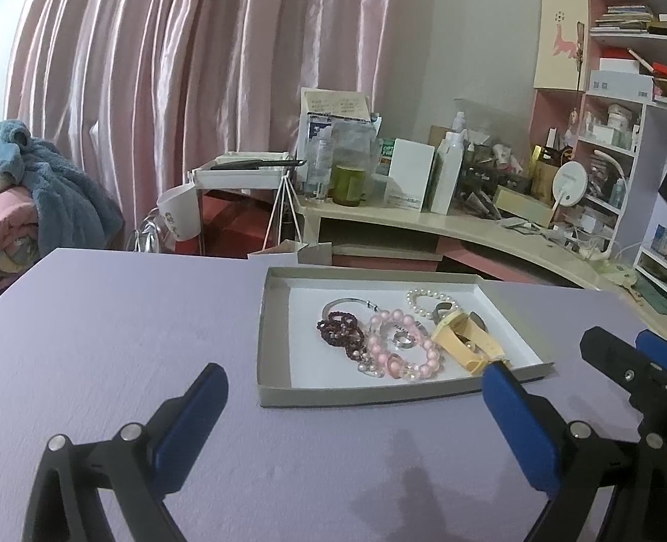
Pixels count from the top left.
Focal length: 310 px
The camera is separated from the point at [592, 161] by 79.3 cm.
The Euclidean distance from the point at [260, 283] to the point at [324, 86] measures 84.1 cm.
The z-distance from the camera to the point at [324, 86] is 92.5 cm.
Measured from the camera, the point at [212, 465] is 17.1 cm away.
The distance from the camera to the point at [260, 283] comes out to 38.7 cm.
